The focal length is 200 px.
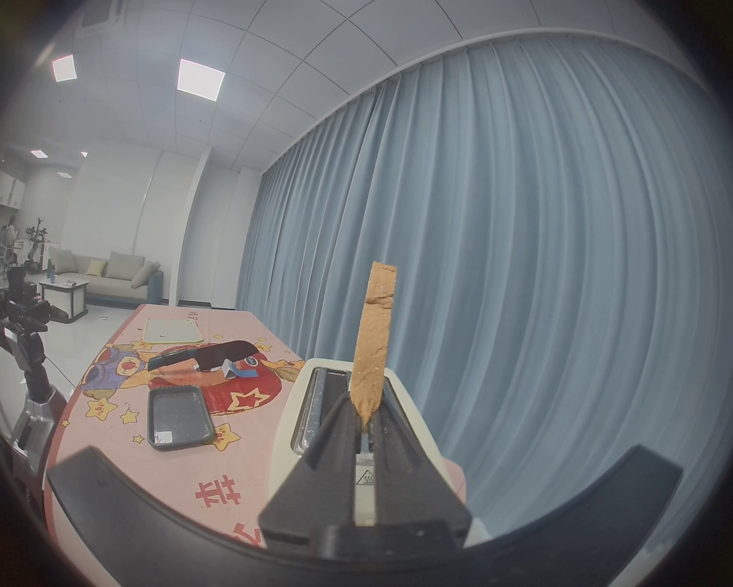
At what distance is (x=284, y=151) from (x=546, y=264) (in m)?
3.533

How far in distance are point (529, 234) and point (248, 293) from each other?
330.3 centimetres

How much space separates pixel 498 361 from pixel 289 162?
3.179 meters

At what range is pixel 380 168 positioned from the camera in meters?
1.122

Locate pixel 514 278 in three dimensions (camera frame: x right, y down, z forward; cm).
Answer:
(53.2, -5.1, 60.9)

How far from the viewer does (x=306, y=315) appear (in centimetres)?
147.4

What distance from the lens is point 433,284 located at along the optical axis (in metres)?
0.863

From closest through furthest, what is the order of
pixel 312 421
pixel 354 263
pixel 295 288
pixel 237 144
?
pixel 312 421, pixel 354 263, pixel 295 288, pixel 237 144

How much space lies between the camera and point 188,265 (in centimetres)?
289.8

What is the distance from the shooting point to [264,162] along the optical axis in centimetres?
299.5

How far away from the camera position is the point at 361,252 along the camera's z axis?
1.159 metres

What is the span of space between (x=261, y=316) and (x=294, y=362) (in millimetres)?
2005

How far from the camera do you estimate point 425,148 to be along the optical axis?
0.926 metres

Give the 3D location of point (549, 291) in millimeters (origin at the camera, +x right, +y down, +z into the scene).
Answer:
(635, -7, 535)

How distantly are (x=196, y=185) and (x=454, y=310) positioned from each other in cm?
389.4

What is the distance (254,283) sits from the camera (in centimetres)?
265.8

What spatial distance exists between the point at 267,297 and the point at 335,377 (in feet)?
7.435

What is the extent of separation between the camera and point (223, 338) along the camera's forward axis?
594 millimetres

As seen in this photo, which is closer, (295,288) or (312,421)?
(312,421)

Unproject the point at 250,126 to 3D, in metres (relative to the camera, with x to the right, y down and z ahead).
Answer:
(-1.594, -2.300, 1.972)

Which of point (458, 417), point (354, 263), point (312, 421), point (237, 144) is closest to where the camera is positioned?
point (312, 421)

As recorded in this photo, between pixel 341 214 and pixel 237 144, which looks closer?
pixel 341 214

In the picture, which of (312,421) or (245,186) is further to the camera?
(245,186)
